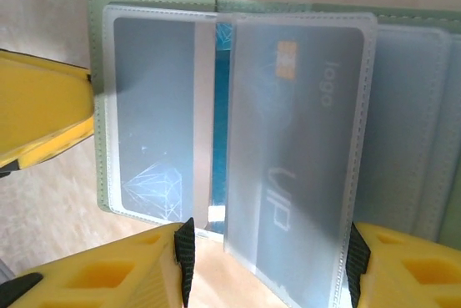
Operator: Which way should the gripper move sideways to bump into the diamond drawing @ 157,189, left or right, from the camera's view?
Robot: left
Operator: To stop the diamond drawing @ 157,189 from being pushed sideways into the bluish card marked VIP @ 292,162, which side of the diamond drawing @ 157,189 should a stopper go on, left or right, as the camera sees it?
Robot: right
